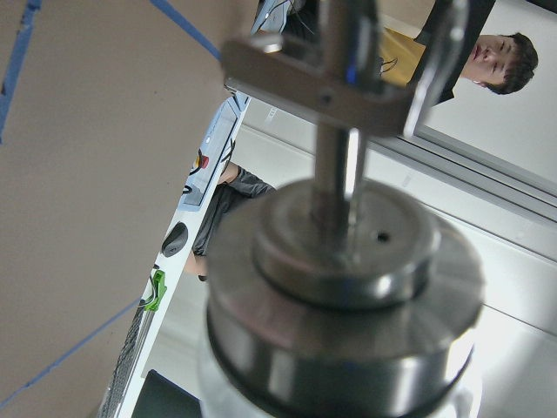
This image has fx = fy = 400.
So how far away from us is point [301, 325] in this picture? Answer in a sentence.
Point [301, 325] lies at roughly 11.8 cm from the camera.
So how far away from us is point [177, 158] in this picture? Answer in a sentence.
Point [177, 158] lies at roughly 55.7 cm from the camera.
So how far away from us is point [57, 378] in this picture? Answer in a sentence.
Point [57, 378] lies at roughly 48.6 cm from the camera.
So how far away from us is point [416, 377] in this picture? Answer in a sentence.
Point [416, 377] lies at roughly 11.4 cm from the camera.
